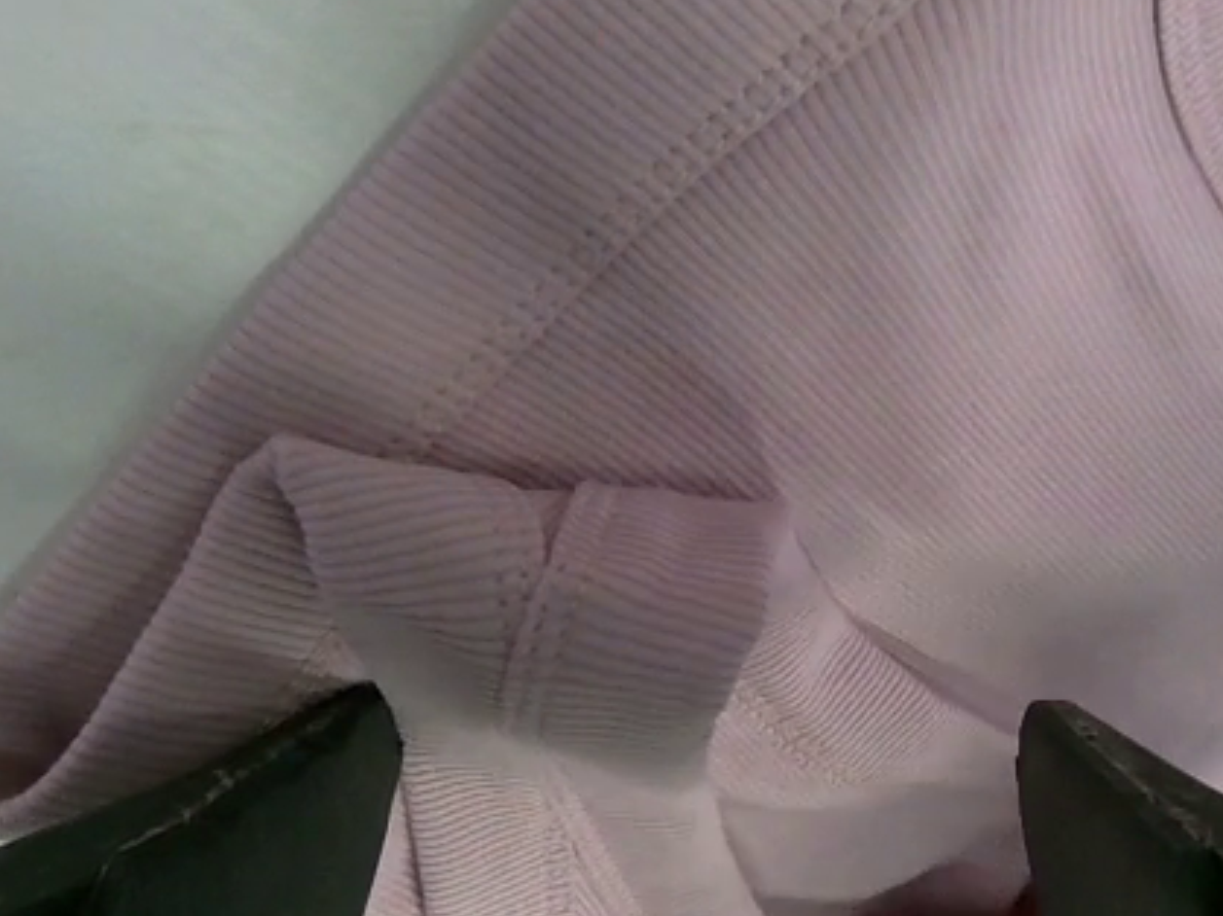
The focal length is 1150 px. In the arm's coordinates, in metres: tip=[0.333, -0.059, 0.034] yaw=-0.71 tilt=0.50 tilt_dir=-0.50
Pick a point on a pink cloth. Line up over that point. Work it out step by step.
Pink cloth: pixel (915, 307)
Going straight down, the gripper lands at: (698, 723)
Gap right in the picture ≈ 0.038 m
Gap up in the picture ≈ 0.042 m
Picture right, in the arm's axes = (cos(yaw), sin(yaw)) = (cos(-0.71), sin(-0.71)) = (0.758, -0.652)
Picture up, in the arm's axes = (-sin(yaw), cos(yaw)) = (0.652, 0.758)
Move = gap right · picture right + gap up · picture up = 0.038 · (0.758, -0.652) + 0.042 · (0.652, 0.758) = (0.056, 0.007) m
Target = tip + move = (0.333, -0.059) + (0.056, 0.007) = (0.389, -0.052) m
Distance to move = √(0.056² + 0.007²) = 0.056 m
Lined up already (within 0.02 m)? 0.056 ≥ 0.02, so no
